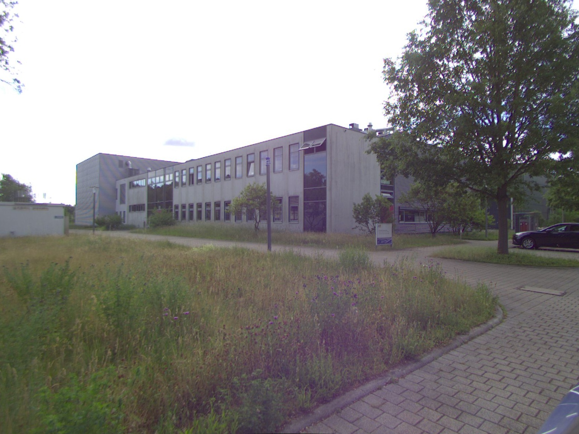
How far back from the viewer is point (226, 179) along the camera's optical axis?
35072 mm

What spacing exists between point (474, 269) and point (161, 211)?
1349 inches

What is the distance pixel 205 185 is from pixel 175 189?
7.32 metres

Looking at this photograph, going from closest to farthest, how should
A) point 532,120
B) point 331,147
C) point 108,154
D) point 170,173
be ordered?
point 532,120
point 331,147
point 170,173
point 108,154

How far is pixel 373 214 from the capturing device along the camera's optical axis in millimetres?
23663

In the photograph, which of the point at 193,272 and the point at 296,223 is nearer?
the point at 193,272

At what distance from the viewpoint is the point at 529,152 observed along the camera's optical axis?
13.1 meters

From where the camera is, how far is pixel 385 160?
15709 mm

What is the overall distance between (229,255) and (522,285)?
7913mm

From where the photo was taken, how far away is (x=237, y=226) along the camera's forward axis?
2754 cm

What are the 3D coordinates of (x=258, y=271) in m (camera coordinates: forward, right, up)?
(8.50, -0.72, -1.22)

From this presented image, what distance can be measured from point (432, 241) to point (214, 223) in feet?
58.9

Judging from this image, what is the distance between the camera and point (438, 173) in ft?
44.5

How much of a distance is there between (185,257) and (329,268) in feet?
16.2

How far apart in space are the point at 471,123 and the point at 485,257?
4750 mm

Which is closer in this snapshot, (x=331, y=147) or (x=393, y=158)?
(x=393, y=158)

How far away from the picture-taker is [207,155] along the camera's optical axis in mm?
37868

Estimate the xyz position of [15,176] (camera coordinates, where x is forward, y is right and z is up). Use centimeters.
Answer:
(7612, -5779, 831)

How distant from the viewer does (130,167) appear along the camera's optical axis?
59.4m

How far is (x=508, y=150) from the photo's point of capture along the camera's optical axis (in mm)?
12178

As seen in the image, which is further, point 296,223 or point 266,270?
point 296,223

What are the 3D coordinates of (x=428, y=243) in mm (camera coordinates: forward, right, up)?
(19384, 7500, -1382)

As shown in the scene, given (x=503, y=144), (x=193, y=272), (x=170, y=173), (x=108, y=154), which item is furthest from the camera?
(x=108, y=154)
